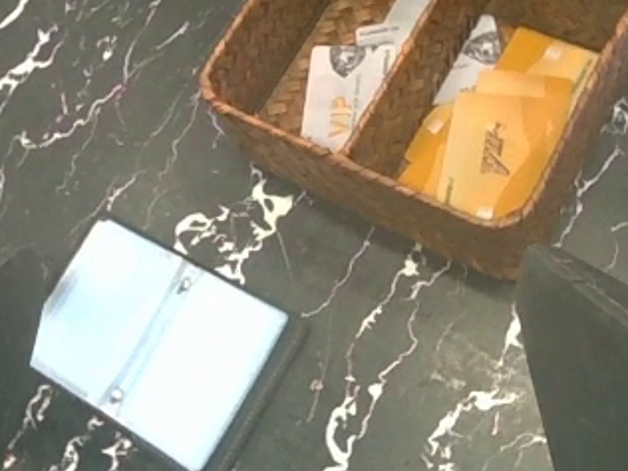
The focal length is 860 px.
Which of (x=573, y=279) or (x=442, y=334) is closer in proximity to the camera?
(x=573, y=279)

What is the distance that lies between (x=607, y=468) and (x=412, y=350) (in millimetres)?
358

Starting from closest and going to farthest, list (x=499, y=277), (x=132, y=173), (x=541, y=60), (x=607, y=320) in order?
(x=607, y=320) → (x=499, y=277) → (x=541, y=60) → (x=132, y=173)

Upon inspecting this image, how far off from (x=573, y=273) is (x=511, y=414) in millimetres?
339

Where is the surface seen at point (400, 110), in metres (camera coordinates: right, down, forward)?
(0.047, -0.069, 0.468)

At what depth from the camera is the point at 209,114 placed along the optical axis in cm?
54.8

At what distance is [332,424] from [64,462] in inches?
6.10

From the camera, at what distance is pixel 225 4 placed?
1.886 feet

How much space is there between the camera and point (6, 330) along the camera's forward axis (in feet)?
0.43

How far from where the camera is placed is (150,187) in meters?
0.54

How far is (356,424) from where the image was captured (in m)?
0.46

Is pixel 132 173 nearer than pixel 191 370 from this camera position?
No

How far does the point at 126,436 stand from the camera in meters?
0.49

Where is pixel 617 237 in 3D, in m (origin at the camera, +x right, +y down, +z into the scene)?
(0.161, 0.000, 0.465)

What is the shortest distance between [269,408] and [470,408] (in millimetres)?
107

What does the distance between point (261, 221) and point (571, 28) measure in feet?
0.69

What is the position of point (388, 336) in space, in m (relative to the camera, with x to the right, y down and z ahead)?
(0.040, 0.054, 0.475)

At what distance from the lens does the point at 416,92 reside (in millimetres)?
477

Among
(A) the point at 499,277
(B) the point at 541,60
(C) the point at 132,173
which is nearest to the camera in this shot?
(A) the point at 499,277

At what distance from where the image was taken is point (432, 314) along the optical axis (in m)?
0.47

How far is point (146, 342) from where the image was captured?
1.630 feet

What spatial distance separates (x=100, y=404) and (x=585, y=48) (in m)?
0.34
